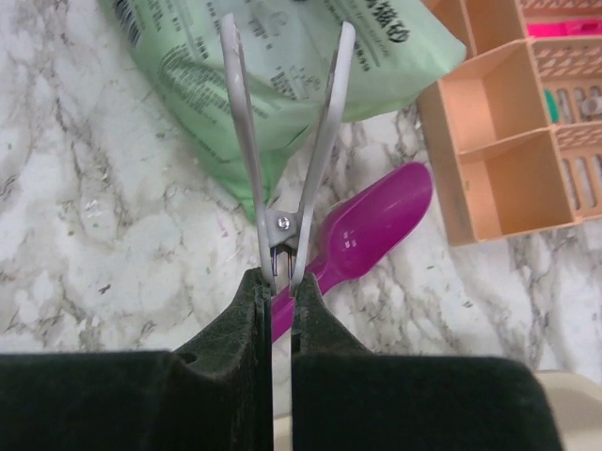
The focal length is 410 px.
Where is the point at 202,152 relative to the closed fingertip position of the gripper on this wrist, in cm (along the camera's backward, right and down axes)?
(-16.9, -7.1, -7.7)

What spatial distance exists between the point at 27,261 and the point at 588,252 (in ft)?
1.776

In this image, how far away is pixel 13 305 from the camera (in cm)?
31.5

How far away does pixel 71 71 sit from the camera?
0.352 metres

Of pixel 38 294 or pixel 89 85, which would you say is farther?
pixel 89 85

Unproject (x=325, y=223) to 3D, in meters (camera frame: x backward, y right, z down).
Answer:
(-0.342, 0.021, -0.002)

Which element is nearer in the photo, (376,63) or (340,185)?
(376,63)

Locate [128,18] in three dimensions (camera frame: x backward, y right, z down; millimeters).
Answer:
(-288, -122, -147)

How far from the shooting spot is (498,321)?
40.1cm

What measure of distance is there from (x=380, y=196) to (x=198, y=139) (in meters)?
0.156

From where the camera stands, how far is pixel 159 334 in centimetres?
33.4

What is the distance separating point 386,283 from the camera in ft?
1.254

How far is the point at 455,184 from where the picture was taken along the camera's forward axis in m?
0.378

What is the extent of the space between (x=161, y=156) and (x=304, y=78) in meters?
0.160

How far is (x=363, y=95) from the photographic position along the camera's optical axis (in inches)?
9.32

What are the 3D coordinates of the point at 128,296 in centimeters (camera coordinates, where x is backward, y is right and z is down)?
(-33.4, -14.2, 5.8)

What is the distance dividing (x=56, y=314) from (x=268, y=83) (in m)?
0.243

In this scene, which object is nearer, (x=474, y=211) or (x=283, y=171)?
(x=283, y=171)

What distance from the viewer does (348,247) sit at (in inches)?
14.02

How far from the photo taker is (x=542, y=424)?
0.032 m

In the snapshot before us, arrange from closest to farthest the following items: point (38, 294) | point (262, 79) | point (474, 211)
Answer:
point (262, 79) < point (38, 294) < point (474, 211)

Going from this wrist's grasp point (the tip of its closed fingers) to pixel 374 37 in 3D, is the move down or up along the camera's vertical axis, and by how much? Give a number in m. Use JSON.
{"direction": "up", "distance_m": 0.125}

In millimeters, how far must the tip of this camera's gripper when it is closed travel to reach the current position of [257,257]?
215

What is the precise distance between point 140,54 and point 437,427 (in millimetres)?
319

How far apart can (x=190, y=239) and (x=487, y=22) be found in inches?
13.55

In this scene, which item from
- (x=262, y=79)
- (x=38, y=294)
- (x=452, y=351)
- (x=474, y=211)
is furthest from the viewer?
(x=474, y=211)

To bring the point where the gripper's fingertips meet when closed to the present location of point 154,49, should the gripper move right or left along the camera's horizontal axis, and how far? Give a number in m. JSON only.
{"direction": "left", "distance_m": 0.093}
